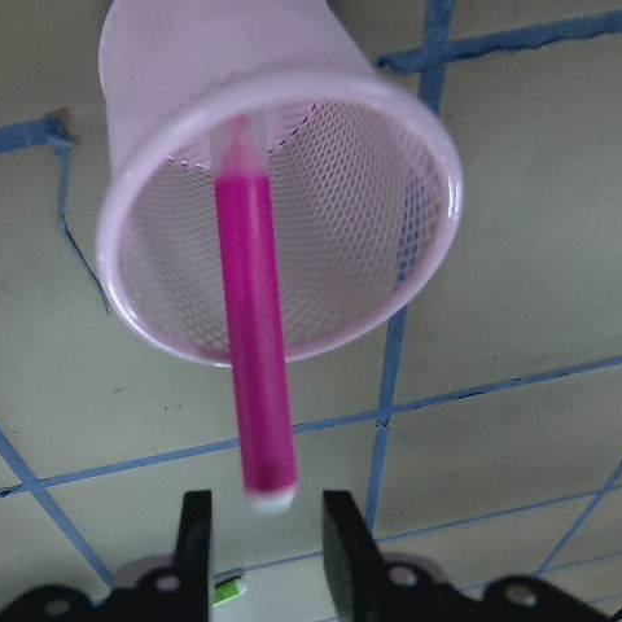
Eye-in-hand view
(1) What planar move lines the claw up with the pink pen, no forward motion, in mm? No need to be exact. Just the number. Positive means right and up.
Solution: [-5, +60]
(2) Am I to the right of the cup, meaning I should slide left?
Solution: Yes.
(3) How much higher or lower than the tool line is the cup, as seen by the wrist camera, in mm? No need to be exact. Just the number. Count up as positive.
Solution: +105
